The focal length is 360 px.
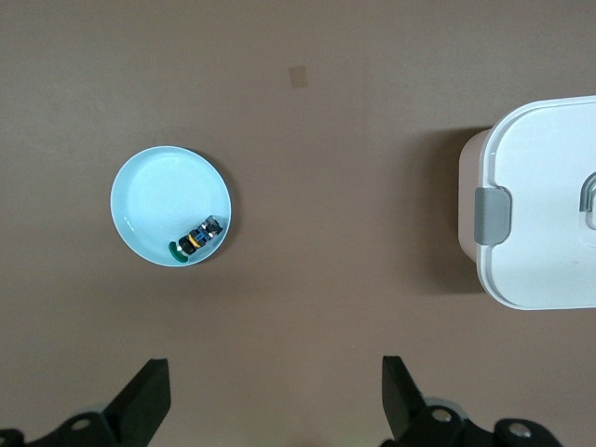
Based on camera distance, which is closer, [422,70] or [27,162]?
[422,70]

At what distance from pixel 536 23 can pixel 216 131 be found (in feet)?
1.55

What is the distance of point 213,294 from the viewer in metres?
0.59

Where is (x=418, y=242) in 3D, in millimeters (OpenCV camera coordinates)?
(183, 23, 561)

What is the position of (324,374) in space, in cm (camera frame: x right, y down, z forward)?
(4.0, 25.1, 61.3)

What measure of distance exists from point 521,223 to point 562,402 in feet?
1.34

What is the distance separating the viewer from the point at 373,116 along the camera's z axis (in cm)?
52.5

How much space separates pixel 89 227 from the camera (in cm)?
57.6

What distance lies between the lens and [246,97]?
0.53 meters

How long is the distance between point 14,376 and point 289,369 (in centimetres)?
49.0

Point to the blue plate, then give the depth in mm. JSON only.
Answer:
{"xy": [149, 200], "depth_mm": 562}

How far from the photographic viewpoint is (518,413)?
2.010ft

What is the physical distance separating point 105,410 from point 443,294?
548 mm

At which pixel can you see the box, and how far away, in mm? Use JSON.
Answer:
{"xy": [536, 215], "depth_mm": 406}

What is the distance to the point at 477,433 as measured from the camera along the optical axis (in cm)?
10.2

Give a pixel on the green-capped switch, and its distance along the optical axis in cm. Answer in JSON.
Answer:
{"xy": [199, 239], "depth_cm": 53.2}

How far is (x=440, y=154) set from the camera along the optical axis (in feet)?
1.75

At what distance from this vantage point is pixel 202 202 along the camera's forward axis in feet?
1.83

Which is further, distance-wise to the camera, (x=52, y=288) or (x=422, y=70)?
(x=52, y=288)

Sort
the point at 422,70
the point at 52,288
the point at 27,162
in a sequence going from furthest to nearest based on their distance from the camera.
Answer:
the point at 52,288 > the point at 27,162 > the point at 422,70
